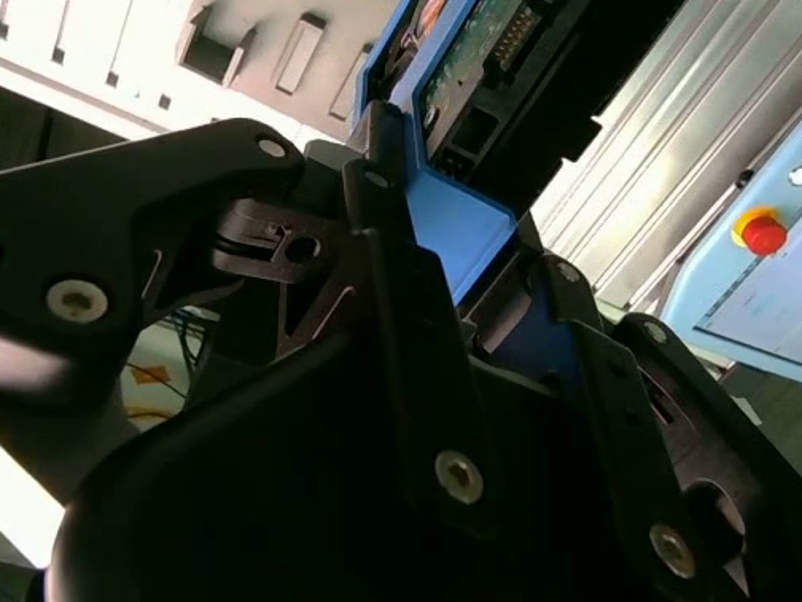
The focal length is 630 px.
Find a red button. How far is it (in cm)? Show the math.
Pixel: (764, 234)
Edge pixels: (750, 222), (777, 249)
Size in pixels = √((777 − 750)² + (249 − 222)²) = 38 px
Real size ≈ 2.8 cm
Depth = focal length × real size / size in pixels = 630 × 2.8 / 38 = 46.4 cm
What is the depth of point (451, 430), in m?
0.07
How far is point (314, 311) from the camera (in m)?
0.11
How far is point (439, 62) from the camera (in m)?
0.16
